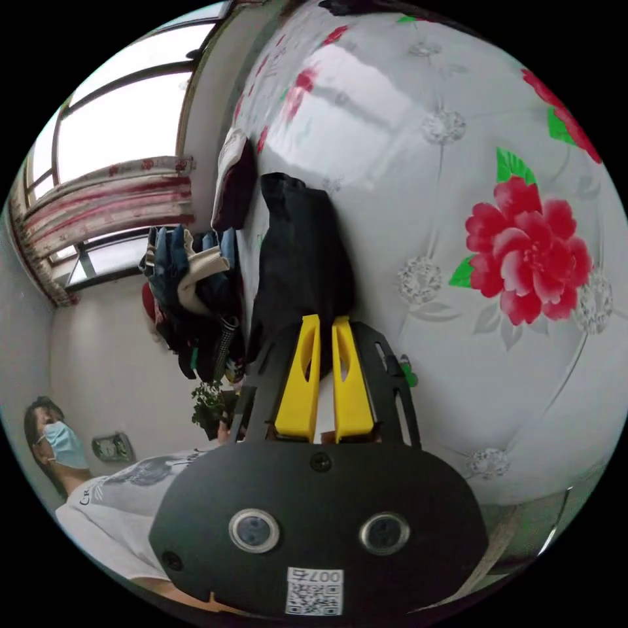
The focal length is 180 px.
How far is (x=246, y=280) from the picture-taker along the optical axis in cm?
57.2

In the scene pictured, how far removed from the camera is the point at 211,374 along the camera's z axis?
2.653 feet

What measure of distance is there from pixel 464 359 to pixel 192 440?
212.0cm

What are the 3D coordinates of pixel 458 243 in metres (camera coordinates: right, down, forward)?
(0.089, -0.047, 0.086)

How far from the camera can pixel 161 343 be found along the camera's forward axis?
5.028ft

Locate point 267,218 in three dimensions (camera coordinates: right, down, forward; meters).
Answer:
(-0.092, -0.209, 0.338)

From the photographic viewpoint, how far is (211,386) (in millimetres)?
1277

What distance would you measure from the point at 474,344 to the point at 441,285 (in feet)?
0.142

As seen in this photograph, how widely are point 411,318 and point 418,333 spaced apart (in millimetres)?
12

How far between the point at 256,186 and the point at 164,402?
6.500ft

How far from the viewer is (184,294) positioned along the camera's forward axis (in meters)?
0.574

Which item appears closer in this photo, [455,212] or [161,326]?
[455,212]

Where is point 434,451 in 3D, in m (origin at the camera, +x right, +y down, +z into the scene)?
(0.103, 0.110, 0.112)

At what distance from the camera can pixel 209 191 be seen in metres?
1.330

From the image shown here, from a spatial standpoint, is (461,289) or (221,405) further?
(221,405)

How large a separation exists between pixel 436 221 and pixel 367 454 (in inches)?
5.19

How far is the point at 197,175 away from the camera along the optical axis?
44.93 inches

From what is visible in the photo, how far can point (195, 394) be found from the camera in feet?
4.189

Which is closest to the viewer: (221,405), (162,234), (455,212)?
(455,212)

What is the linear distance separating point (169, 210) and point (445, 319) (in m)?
2.154

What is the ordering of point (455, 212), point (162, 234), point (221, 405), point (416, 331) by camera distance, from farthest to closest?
point (221, 405)
point (162, 234)
point (416, 331)
point (455, 212)

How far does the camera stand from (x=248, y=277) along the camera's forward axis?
20.93 inches

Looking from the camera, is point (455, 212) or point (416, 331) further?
point (416, 331)
